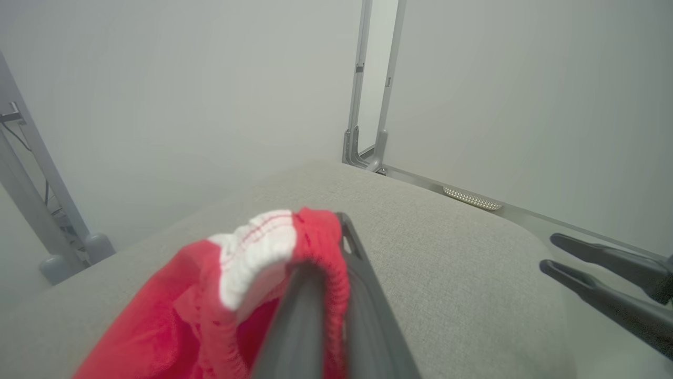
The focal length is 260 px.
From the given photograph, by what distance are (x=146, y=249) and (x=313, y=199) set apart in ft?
0.794

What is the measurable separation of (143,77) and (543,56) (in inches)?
35.81

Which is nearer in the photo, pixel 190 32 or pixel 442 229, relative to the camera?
pixel 442 229

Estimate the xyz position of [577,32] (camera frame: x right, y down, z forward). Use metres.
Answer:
(0.563, -0.393, 0.566)

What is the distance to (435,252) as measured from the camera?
360 mm

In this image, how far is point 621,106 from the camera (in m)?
0.574

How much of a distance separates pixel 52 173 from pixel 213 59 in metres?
0.377

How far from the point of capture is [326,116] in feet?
3.193

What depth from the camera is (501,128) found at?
29.78 inches

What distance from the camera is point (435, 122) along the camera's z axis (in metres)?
0.889

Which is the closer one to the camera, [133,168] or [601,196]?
[133,168]

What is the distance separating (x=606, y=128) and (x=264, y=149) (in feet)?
2.986

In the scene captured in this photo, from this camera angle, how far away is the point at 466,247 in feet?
1.235

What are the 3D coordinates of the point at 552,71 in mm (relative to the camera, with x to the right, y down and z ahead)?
(543, -326, 624)

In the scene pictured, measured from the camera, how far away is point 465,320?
0.273 m

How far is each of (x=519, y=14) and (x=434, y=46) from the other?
0.709ft

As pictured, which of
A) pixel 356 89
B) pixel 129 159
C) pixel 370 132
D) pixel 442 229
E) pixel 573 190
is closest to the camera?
pixel 442 229

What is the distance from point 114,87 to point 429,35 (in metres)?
0.795

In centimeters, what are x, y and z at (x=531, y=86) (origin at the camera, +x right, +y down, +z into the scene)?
(51.5, -30.3, 66.1)

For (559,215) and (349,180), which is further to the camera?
(559,215)

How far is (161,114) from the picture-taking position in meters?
0.524

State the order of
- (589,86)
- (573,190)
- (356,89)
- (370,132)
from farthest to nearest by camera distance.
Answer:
(370,132), (356,89), (573,190), (589,86)

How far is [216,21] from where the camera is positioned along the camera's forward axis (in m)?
0.542
